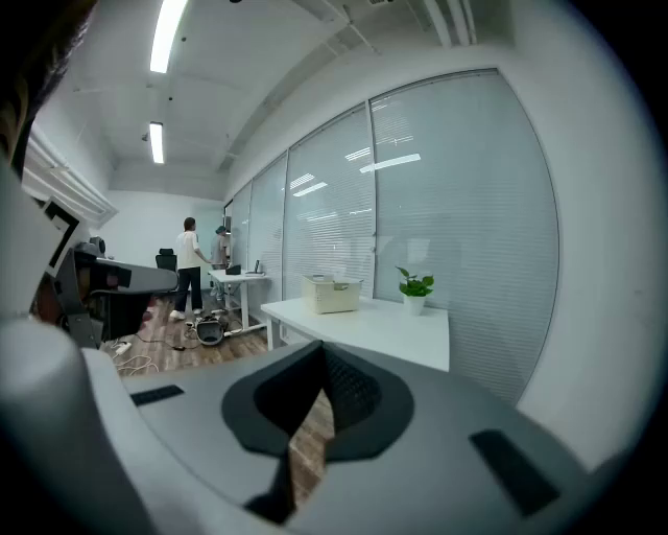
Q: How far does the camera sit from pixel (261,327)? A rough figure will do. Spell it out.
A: Seventy-nine inches
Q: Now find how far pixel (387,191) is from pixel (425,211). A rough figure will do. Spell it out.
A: Eleven inches
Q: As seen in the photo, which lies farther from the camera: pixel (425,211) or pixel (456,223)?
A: Pixel (425,211)
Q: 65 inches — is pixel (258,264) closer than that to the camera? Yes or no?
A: No
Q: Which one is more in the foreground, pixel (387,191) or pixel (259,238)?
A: Pixel (387,191)
